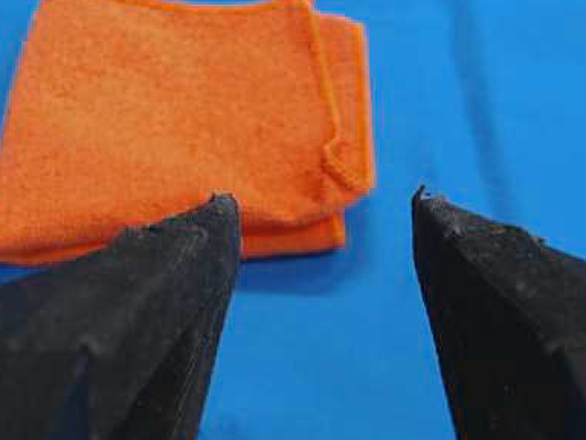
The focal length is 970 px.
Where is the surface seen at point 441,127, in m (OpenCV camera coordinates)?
(0.066, -0.041, 0.430)

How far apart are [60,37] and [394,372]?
211 mm

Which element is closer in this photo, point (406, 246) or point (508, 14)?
point (406, 246)

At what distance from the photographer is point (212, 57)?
43.7 centimetres

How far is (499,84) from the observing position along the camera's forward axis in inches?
17.71

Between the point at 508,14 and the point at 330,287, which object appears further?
the point at 508,14

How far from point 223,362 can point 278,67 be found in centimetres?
14.5

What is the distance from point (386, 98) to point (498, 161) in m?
0.060

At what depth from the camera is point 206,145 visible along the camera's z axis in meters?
0.401

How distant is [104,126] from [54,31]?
0.062 meters

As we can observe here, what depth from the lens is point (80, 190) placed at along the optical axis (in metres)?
0.379

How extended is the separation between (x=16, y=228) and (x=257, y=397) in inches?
4.41

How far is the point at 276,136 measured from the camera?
0.403 metres

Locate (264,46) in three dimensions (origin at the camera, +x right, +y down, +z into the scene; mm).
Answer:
(-13, -79, 440)

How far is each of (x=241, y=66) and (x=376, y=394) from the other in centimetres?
16.7

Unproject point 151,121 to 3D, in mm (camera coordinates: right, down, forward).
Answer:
(-59, -41, 408)

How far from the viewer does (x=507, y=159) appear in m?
0.418

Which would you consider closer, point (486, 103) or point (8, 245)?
point (8, 245)

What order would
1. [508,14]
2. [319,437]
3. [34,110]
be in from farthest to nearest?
[508,14]
[34,110]
[319,437]

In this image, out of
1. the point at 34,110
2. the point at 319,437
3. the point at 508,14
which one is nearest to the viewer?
the point at 319,437

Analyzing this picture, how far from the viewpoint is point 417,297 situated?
370 mm

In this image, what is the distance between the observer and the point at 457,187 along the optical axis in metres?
0.407

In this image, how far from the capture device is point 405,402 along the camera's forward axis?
0.341 metres
